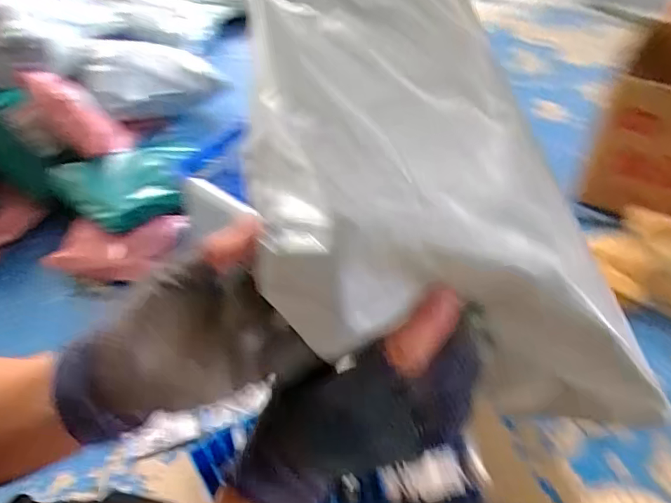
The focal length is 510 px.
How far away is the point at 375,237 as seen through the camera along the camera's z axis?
0.253m

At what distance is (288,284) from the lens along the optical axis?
0.851 ft

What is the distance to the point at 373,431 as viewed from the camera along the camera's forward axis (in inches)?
10.86

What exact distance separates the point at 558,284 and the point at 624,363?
0.062m

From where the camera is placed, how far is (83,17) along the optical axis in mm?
1602

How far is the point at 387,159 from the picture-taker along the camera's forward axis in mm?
274

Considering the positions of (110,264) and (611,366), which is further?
(110,264)

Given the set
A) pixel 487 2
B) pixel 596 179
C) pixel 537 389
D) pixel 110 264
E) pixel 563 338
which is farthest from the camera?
pixel 487 2

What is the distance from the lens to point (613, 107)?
113.4 centimetres

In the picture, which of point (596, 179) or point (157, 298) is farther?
point (596, 179)

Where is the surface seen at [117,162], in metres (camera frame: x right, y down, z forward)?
(-0.487, -0.198, 1.133)

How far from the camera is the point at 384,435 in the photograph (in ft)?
0.909

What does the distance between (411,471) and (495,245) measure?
47.2 cm

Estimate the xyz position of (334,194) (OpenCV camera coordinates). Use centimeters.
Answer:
(-0.1, -2.9, 25.8)

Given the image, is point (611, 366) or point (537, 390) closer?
point (611, 366)

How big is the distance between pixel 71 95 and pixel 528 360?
113.9 cm

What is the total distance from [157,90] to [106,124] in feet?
0.687

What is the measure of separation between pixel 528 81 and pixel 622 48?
27.9 cm

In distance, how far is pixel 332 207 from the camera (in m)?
0.255

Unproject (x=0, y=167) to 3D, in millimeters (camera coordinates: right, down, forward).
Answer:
(-713, -178, 1078)

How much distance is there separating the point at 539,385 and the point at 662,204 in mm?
1049

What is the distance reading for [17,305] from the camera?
104.0cm

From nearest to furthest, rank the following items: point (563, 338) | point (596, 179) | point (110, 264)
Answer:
1. point (563, 338)
2. point (110, 264)
3. point (596, 179)
